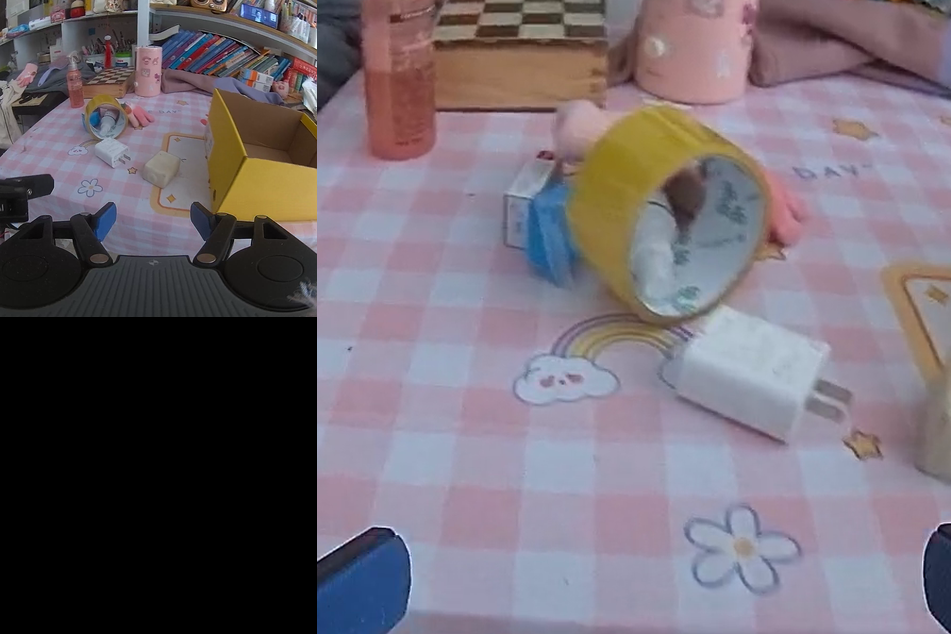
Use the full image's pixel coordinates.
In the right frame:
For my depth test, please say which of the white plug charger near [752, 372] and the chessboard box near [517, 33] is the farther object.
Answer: the chessboard box
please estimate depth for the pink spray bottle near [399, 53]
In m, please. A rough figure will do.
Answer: 0.41 meters
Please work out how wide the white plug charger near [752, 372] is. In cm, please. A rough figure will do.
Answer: 4 centimeters
